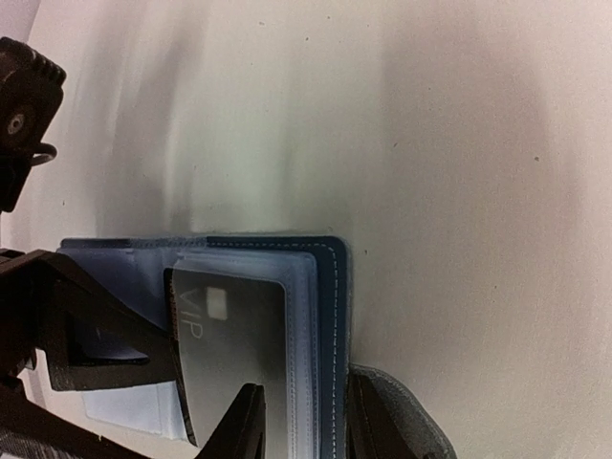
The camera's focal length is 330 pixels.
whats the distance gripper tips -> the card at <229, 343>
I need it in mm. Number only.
31
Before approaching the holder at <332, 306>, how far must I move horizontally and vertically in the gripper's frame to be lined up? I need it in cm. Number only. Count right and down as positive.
1.1, -2.6
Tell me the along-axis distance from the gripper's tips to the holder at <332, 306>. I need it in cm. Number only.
1.5
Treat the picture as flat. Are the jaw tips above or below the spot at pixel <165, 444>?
above
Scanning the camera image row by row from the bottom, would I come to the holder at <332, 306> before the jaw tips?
no
